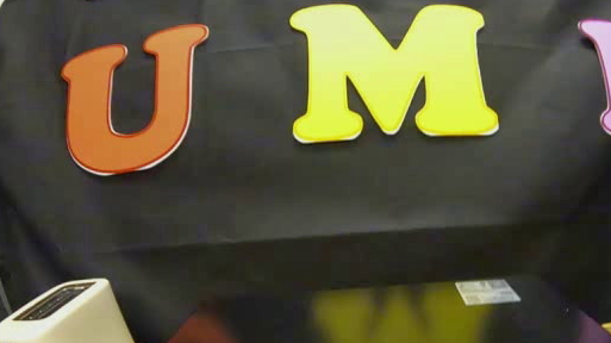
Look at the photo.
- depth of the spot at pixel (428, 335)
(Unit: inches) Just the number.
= 8.0
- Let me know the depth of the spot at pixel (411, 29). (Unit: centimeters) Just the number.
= 57.9
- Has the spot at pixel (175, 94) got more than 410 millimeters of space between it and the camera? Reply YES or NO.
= YES
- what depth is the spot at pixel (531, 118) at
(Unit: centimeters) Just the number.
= 55.2
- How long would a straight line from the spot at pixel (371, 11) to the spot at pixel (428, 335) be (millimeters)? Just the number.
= 573
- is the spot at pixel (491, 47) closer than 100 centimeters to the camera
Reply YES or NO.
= YES
